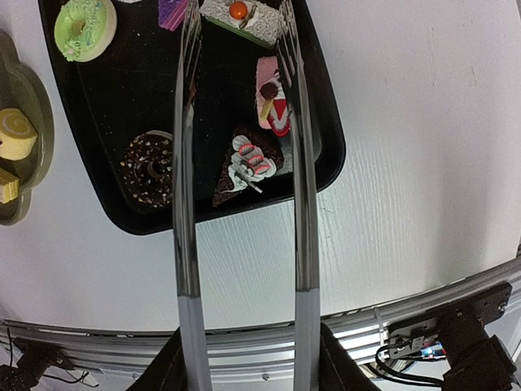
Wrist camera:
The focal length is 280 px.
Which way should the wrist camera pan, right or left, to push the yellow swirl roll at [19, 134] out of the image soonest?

Right

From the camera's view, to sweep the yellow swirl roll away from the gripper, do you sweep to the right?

No

